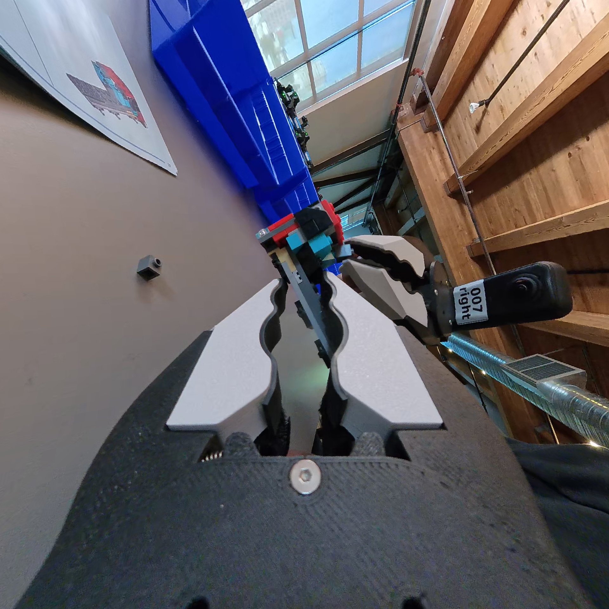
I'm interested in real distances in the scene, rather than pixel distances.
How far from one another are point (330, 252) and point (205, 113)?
11.13 inches

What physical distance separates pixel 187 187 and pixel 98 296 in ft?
0.51

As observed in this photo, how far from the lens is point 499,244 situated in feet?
12.39

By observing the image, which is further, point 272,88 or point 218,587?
point 272,88

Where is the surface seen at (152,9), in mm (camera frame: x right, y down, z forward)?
(-173, -335, 291)

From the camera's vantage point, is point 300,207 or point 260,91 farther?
point 300,207

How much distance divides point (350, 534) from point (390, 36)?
4.90m

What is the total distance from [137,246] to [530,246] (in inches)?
191.33

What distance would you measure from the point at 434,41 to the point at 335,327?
5.15 m

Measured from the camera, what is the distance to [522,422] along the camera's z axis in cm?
457.4

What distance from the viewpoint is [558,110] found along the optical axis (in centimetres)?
253.7

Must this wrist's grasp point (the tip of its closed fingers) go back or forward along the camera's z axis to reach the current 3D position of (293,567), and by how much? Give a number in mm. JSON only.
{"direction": "back", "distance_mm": 113}

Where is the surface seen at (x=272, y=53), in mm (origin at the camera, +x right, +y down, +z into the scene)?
(-369, -2906, 2954)

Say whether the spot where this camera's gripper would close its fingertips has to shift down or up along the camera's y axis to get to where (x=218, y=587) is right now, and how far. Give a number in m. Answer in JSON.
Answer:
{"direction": "down", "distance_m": 0.058}

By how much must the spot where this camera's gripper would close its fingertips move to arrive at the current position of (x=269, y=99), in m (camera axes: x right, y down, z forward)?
(-0.068, -0.378, 0.339)

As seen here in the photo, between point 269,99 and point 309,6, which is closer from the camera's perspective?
point 269,99

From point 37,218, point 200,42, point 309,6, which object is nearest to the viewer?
point 37,218

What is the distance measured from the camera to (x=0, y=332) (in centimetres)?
7.8

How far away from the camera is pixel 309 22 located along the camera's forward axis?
9.141ft

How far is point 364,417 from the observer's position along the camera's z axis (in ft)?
0.22

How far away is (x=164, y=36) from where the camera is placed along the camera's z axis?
254 millimetres

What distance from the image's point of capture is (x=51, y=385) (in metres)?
0.09

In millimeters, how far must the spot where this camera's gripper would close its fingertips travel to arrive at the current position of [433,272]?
139

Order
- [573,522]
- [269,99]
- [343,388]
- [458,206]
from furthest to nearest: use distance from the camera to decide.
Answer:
1. [458,206]
2. [269,99]
3. [573,522]
4. [343,388]

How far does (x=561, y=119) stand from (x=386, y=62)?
2.41 meters

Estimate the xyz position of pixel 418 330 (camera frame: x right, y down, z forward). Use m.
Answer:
(0.087, 0.020, 0.196)

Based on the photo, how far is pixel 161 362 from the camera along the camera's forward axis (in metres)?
0.13
